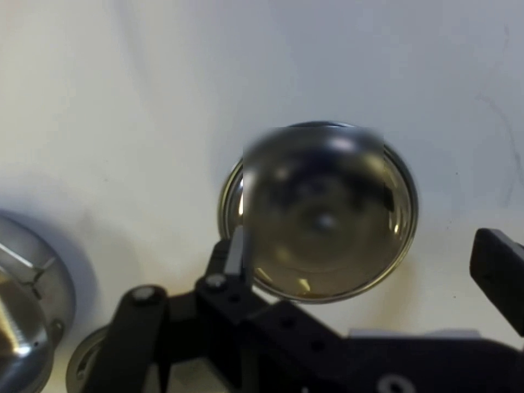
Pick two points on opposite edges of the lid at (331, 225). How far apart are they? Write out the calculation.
Real span ~ 8.6 cm
Endpoints: (266, 137), (375, 284)
Span in pixels = sqrt((375 - 266)**2 + (284 - 137)**2) = 183 px
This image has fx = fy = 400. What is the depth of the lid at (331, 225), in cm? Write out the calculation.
Distance from the camera = focal length * real span / span in pixels = 400 * 8.6 / 183 = 18.8 cm
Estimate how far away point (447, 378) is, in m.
0.084
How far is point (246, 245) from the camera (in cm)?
14.1
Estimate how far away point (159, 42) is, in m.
0.161
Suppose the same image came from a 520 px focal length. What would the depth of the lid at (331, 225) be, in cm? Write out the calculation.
Distance from the camera = focal length * real span / span in pixels = 520 * 8.6 / 183 = 24.4 cm
